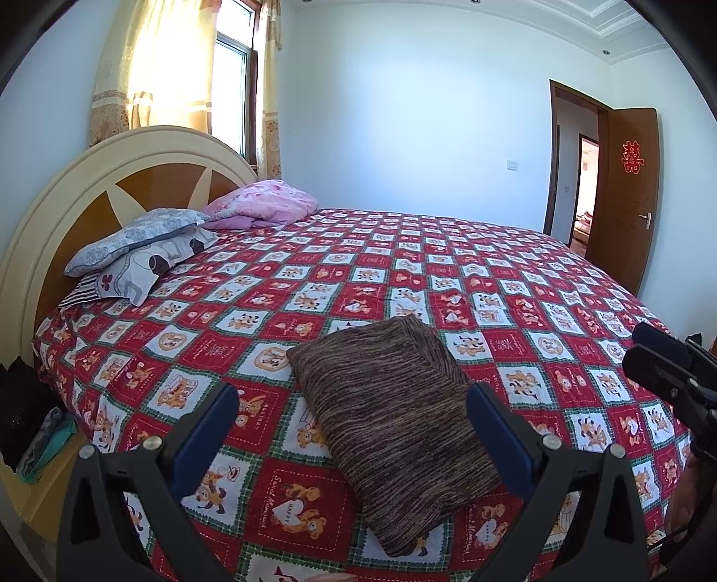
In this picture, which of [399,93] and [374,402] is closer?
[374,402]

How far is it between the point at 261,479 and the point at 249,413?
0.084m

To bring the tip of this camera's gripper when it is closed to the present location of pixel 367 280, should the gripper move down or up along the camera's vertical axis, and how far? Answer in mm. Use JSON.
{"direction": "up", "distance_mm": 93}

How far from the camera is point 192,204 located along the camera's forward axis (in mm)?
1139

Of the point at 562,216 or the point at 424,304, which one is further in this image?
the point at 562,216

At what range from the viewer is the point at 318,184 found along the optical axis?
2.307m

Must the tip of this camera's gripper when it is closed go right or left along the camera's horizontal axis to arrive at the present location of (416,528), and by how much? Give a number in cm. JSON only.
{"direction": "right", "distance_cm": 5.2}

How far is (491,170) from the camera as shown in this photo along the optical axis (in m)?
2.002

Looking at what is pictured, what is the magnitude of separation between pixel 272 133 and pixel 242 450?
2.018m

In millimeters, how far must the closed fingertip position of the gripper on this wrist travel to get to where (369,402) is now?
142

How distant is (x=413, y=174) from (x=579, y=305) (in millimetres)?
1990

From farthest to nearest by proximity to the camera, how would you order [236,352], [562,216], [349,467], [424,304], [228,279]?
[562,216]
[228,279]
[424,304]
[236,352]
[349,467]

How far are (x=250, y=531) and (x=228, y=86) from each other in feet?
6.939

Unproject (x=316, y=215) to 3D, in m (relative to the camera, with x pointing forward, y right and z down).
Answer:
(1.399, -0.179, -0.478)

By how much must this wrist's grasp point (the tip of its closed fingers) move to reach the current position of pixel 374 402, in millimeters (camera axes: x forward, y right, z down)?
(128, 24, 61)

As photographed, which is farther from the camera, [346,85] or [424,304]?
[346,85]

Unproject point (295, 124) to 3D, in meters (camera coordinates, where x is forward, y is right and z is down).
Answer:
(2.067, -0.494, -1.644)

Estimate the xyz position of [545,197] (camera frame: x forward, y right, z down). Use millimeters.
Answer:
(1982, 1861, -1029)

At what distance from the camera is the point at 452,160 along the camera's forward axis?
6.675ft

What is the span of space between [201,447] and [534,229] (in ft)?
9.416

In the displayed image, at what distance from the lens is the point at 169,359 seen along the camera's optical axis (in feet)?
1.127

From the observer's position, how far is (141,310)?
0.480m

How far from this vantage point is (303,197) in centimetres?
146.1

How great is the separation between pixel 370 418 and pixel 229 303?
1.269 feet

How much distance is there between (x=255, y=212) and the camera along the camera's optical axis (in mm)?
1118

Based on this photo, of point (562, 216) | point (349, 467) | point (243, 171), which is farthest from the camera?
point (562, 216)

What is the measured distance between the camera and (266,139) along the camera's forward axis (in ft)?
5.226
